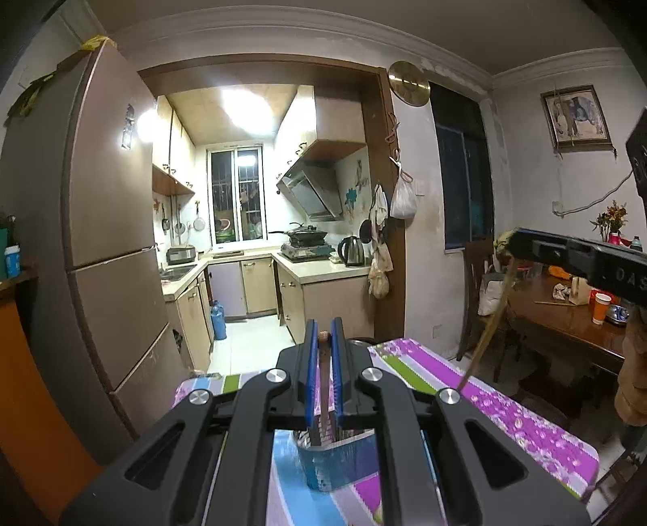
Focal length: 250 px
From the camera's viewpoint, is the point at [209, 249] closer in than the blue utensil holder at [335, 461]?
nope
Checking: how far is the point at [479, 109] from my camera right now? I need it in feet. Number only.
6
Give me the depth of the point at [299, 114]. I need it in feet. Number only.
6
Ranking the point at [329, 137] and the floral worktop at [505, 412] by distance from the camera, which comes out farther?
point at [329, 137]
